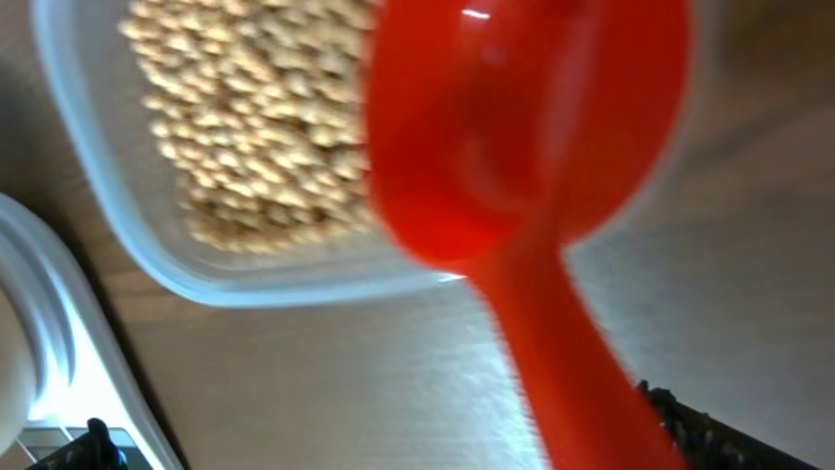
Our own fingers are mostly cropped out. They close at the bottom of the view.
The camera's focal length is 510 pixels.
The lateral shift required before the jaws line up with the white scale @ x=87, y=387 is 0.162 m left.
The move that takes the tool tip to the container @ x=353, y=267, in its own frame, is 0.001 m left, 0.014 m up and 0.057 m forward.
Along the gripper's pointing direction, the white scale @ x=87, y=387 lies ahead of the fingertips by 0.175 m.
